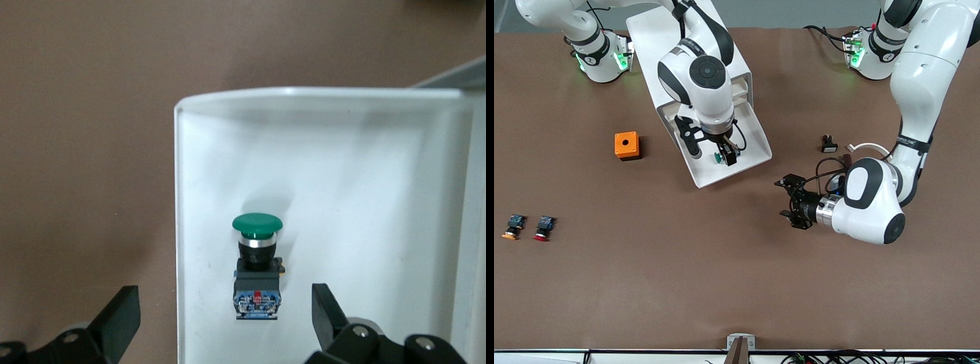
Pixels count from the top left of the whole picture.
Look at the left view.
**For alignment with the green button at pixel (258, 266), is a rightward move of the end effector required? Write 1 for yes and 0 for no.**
1

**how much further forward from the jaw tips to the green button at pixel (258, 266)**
Still 5.4 centimetres.

